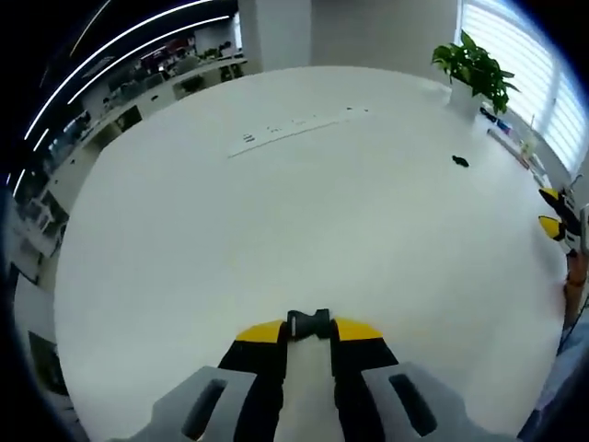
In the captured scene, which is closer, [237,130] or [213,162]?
[213,162]

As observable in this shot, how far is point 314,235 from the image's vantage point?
0.157 m

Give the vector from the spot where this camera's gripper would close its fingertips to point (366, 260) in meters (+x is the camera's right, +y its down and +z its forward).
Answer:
(0.051, -0.029, 0.020)

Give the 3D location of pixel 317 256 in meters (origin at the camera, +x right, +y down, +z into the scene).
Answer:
(0.010, 0.019, 0.147)

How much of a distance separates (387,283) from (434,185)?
0.148 metres

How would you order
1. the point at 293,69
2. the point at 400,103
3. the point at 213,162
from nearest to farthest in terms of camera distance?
the point at 213,162, the point at 400,103, the point at 293,69

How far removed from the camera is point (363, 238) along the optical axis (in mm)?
155

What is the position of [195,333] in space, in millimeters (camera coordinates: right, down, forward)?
(-79, 74, 112)

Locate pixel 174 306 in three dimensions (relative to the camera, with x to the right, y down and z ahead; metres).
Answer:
(-0.103, 0.059, 0.122)

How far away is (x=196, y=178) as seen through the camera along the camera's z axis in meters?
0.201

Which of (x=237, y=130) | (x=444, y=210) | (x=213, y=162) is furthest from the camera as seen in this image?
(x=237, y=130)

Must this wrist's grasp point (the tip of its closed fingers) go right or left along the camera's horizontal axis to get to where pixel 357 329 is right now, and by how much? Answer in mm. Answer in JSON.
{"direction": "right", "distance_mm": 30}

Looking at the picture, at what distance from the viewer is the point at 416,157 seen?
0.224 meters

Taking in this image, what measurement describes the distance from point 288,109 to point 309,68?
517 millimetres

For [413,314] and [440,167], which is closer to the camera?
[413,314]

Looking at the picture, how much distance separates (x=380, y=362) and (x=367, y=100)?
1.498ft

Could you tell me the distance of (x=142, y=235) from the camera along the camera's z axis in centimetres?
15.8

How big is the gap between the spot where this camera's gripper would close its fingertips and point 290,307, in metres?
0.007

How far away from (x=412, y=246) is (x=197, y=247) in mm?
187

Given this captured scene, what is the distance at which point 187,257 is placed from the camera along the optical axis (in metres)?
0.146

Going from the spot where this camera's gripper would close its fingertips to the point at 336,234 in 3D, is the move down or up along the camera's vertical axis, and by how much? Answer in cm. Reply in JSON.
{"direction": "up", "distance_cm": 4.8}

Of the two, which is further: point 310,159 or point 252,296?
point 310,159

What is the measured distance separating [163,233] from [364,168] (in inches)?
8.91

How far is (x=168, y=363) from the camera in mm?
95

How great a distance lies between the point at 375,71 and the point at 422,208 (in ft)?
3.001

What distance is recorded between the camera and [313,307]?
126mm

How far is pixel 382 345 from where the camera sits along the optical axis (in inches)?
2.88
